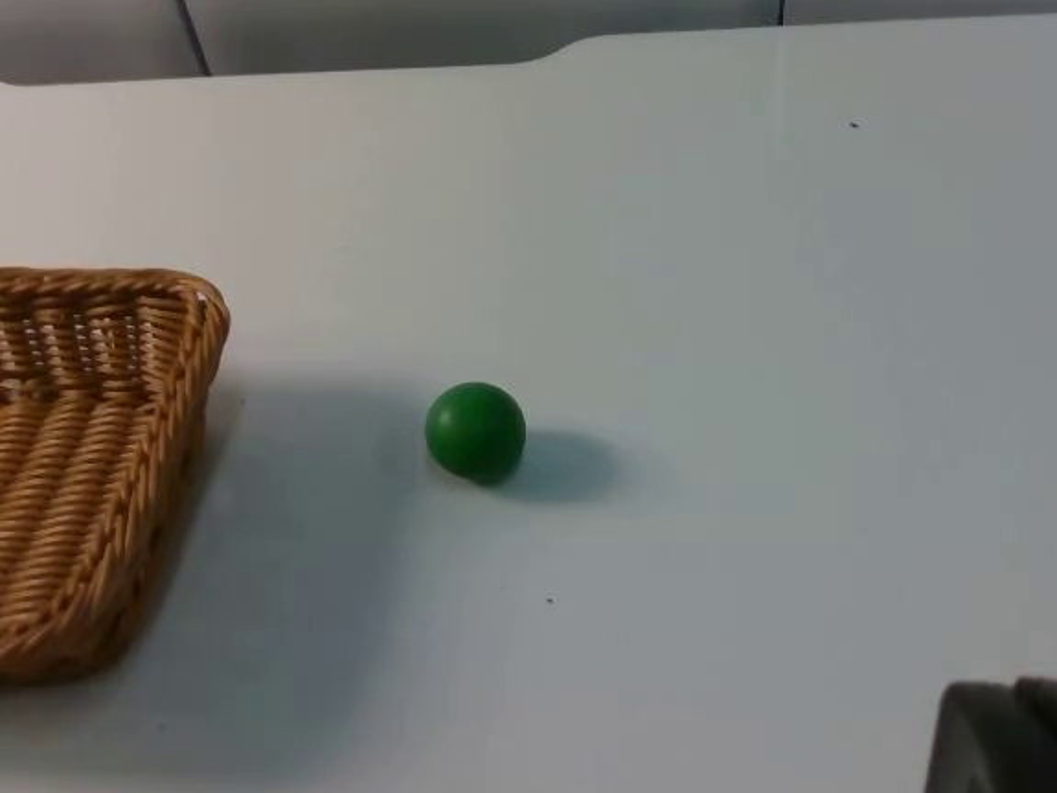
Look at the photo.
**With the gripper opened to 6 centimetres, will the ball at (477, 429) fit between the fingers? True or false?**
True.

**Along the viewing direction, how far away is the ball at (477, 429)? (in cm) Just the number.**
47.5

